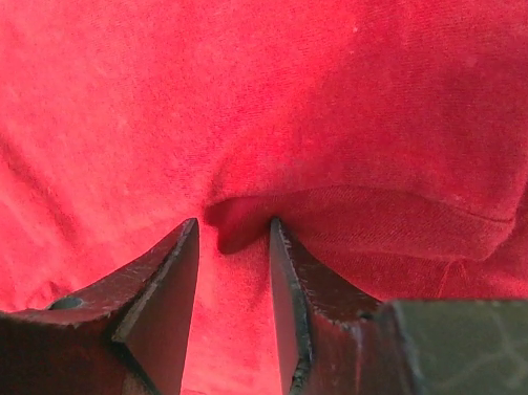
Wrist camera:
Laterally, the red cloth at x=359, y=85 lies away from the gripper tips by 1.4 inches right.
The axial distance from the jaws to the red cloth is 0.5 inches.
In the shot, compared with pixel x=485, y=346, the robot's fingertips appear higher.
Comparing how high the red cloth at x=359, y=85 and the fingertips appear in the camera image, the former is higher.
